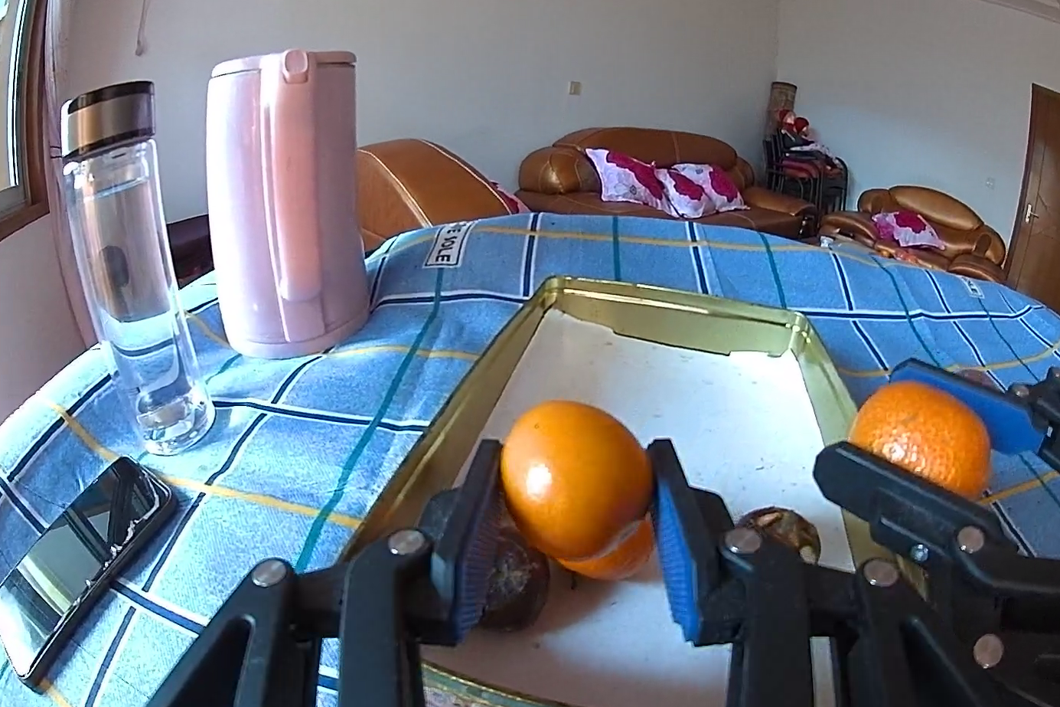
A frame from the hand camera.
[request] If air were blown at the gold tray at (701,324) from the outside inward toward the photo's middle, which way would the gold tray at (701,324) be pushed, left or right? Return JSON.
[reply] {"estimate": "left"}
[request] Coming at the pink kettle from the same side as the orange at (573,469): is that the left or right in the camera image? Return JSON.
[reply] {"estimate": "right"}
[request] If the camera image were flipped horizontally, on which side of the dark brown fruit at (518,583) would the pink kettle appear, left or right? Return JSON.
[reply] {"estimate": "right"}
[request] Suppose someone insists the orange at (573,469) is not farther from the camera than the pink kettle. Are they wrong or right? Return JSON.
[reply] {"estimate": "right"}
